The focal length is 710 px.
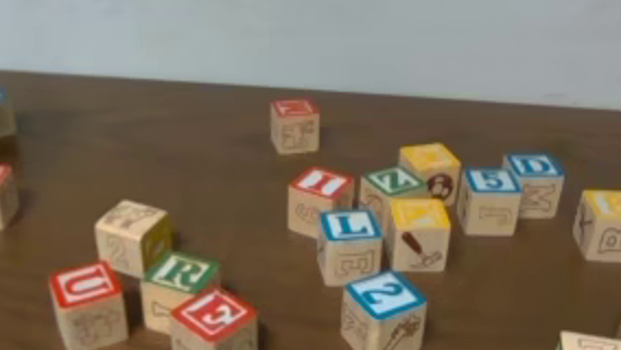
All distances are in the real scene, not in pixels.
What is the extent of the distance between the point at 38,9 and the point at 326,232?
1.286 ft

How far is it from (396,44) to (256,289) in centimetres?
29.4

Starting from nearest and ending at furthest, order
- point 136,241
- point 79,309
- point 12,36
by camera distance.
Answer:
point 79,309, point 136,241, point 12,36

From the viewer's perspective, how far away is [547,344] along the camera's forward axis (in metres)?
0.357

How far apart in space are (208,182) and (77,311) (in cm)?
17.5

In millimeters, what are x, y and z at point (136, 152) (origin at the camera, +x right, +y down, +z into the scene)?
(-129, -17, 520)

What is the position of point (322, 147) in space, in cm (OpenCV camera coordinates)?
(0.8, -2.0, 53.5)

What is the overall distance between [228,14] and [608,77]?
317 millimetres

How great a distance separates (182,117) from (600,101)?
0.345 m

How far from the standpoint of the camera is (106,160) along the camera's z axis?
0.509 m

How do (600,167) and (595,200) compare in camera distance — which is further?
(600,167)

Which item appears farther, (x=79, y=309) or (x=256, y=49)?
(x=256, y=49)

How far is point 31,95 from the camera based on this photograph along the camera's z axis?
0.608 m

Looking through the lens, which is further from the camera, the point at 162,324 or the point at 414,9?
the point at 414,9

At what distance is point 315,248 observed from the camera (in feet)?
1.389

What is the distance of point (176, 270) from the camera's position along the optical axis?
1.143ft

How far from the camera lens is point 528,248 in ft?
1.413

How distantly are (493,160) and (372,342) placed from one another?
23.7 cm

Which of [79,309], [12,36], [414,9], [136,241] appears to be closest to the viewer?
[79,309]

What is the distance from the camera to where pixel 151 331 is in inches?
13.91

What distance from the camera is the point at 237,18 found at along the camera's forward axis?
608mm

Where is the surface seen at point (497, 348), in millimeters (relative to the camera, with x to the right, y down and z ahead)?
(92, 86, 354)

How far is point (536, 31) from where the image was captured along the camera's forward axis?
0.585 metres
